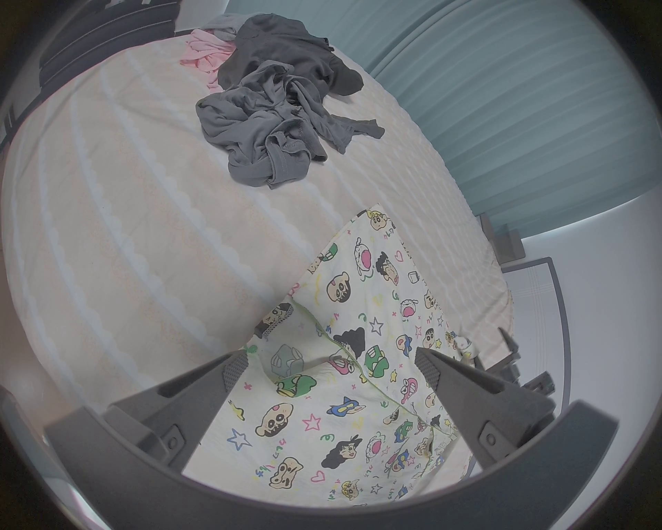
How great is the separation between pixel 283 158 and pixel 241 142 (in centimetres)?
5.6

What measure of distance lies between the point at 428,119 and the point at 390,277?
129.8 cm

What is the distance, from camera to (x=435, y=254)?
1.456 feet

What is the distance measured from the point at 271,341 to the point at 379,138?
560mm

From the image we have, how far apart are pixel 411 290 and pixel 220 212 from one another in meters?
0.34

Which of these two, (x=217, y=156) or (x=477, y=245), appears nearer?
(x=217, y=156)

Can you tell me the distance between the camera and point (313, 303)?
0.716ft

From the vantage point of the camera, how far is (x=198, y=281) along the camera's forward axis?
0.16 m

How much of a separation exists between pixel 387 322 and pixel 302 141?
30.7 centimetres

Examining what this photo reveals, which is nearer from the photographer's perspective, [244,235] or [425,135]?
[244,235]

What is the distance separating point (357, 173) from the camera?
0.34 meters

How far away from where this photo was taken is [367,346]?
24.5 cm

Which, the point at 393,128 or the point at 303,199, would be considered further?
the point at 393,128

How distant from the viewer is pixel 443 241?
50.5 centimetres

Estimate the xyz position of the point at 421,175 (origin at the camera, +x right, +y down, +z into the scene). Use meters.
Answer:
(0.320, -0.317, 0.549)

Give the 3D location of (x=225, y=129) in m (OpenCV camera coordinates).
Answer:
(-0.132, -0.170, 0.171)

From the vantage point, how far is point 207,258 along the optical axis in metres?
0.17

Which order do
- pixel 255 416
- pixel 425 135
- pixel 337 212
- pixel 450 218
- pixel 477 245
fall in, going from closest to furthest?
1. pixel 255 416
2. pixel 337 212
3. pixel 450 218
4. pixel 477 245
5. pixel 425 135

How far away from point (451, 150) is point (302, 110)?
50.22 inches

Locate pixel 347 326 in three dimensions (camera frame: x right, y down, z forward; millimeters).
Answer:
(23, 84, 236)

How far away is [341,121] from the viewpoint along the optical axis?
13.25 inches

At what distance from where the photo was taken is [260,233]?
0.20 m

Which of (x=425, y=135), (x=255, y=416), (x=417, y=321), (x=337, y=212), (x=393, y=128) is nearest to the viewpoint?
(x=255, y=416)
